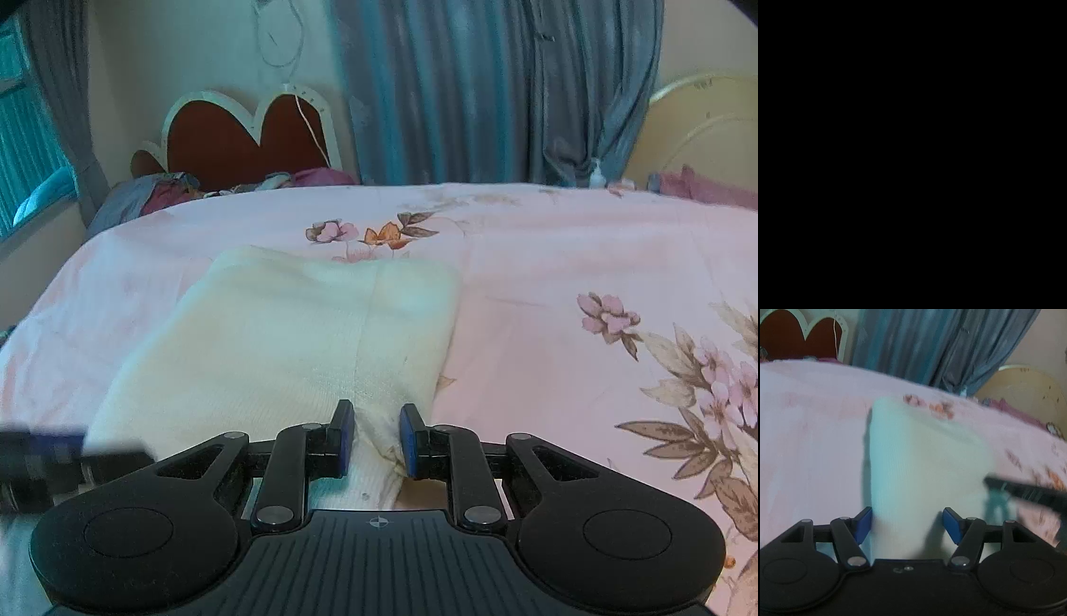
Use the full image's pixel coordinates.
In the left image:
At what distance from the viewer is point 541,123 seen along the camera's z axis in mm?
1092

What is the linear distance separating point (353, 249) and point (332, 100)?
1354 mm

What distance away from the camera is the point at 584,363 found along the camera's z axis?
0.181 meters

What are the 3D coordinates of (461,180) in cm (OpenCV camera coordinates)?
(33.8, -60.8, 135.4)

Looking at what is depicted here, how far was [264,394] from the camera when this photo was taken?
0.471ft

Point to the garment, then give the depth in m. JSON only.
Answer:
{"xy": [294, 331], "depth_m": 0.171}

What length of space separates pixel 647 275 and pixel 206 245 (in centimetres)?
44.0

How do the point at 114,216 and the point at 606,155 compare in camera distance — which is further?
the point at 114,216

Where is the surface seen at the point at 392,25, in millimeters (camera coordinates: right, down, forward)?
(51, -1137, 971)

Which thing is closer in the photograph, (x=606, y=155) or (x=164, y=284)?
(x=164, y=284)

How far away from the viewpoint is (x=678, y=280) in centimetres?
21.6

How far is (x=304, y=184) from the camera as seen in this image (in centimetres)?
141.0

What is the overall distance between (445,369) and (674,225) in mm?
325

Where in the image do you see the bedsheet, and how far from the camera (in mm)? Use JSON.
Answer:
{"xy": [545, 308], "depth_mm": 221}

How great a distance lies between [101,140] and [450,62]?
1.983 metres

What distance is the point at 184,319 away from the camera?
0.642ft

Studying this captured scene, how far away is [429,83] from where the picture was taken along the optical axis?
1113 millimetres

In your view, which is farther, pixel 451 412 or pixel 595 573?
pixel 451 412

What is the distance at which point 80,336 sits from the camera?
27.3 cm
